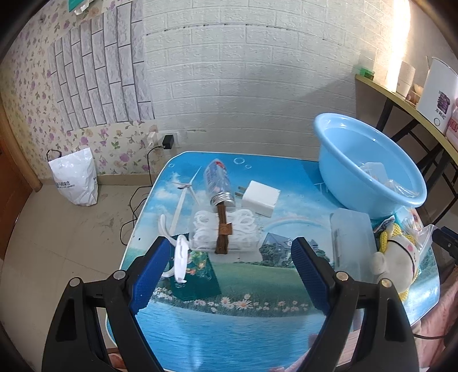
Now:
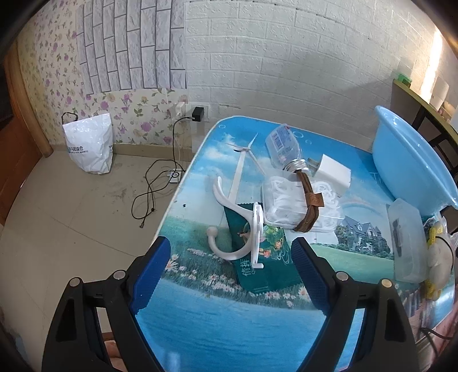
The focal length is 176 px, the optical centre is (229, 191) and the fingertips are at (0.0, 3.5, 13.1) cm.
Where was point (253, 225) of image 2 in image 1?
[175, 252]
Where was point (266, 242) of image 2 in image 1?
[192, 263]
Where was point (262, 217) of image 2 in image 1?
[187, 245]
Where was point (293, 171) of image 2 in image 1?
[216, 204]
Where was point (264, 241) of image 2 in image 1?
[190, 263]
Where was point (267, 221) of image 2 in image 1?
[191, 247]
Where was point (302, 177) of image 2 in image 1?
[219, 210]
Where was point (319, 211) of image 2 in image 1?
[229, 238]
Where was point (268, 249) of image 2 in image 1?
[193, 268]
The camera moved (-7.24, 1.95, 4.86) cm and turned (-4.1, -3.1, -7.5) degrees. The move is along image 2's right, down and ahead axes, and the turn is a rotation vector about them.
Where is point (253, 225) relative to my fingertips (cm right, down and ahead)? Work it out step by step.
Match in image 1: (175, 252)
Lens distortion: too large to triangulate
Depth: about 13.2 cm
Right of the camera = (x - centre x) * depth / focal length = (253 - 229) * 13.2 / 176 = 1.8 cm
Down from the camera = (y - centre y) * depth / focal length = (225 - 191) * 13.2 / 176 = 2.5 cm
From the fingertips = (right, down, depth) - fingertips = (1.8, 2.5, 13.2) - (0.0, 3.5, 13.1) = (1.8, -1.0, 0.1) cm
Between the fingers? yes
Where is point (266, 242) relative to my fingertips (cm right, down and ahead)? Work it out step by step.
Match in image 1: (192, 263)
Lens distortion: too large to triangulate
Depth: about 14.2 cm
Right of the camera: about 3.1 cm
Down from the camera: about 4.3 cm
From the fingertips = (right, down, depth) - fingertips = (3.1, 4.3, 14.2) - (0.0, 3.5, 13.1) = (3.1, 0.8, 1.1) cm
Between the fingers? maybe
